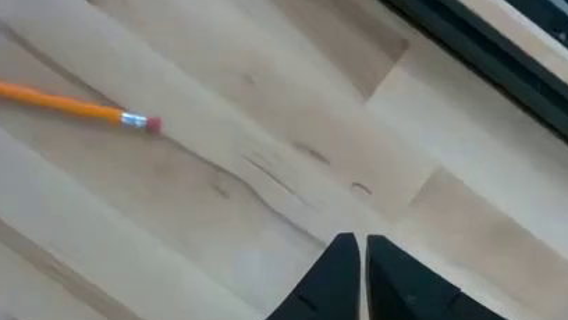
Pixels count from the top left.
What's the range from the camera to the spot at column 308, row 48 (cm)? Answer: 25.8 centimeters
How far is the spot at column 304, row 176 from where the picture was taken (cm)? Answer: 26.1 centimeters
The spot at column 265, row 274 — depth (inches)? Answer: 10.4 inches
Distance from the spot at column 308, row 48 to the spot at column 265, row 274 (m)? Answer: 0.133 meters
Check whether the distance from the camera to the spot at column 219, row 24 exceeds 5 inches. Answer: Yes
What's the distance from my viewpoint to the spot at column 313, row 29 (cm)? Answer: 25.7 centimeters
